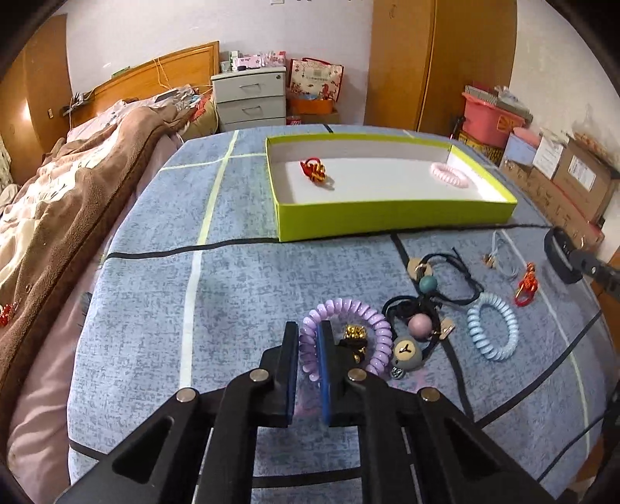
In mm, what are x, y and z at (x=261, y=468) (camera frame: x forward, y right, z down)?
(82, -21, 96)

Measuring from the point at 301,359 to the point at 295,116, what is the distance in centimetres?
154.0

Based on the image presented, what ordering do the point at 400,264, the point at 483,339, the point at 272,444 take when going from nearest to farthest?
1. the point at 272,444
2. the point at 483,339
3. the point at 400,264

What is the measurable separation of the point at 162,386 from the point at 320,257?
0.441ft

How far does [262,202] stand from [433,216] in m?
0.153

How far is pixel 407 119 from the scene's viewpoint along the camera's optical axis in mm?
947

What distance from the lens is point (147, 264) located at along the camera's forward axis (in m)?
0.159

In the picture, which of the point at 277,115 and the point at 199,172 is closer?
the point at 199,172

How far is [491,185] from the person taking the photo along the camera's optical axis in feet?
0.742

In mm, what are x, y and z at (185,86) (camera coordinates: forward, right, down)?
(1052, -771, -1152)

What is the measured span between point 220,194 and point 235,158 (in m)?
0.088

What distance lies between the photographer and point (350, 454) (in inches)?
3.42

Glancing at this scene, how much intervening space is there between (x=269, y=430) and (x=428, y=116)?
4.037 ft

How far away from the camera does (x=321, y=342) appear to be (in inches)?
3.90

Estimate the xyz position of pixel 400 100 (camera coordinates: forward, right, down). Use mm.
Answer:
(964, 494, -875)

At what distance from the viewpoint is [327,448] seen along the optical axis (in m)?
0.089

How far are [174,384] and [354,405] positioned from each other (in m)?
0.101

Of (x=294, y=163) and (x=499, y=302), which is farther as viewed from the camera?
(x=294, y=163)

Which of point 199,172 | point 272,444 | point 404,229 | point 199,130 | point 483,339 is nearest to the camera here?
point 272,444

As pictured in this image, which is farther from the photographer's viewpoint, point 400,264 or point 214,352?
point 400,264

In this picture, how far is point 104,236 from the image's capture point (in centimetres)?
35.1

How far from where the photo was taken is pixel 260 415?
6.1 centimetres

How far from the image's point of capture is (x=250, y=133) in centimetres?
34.0
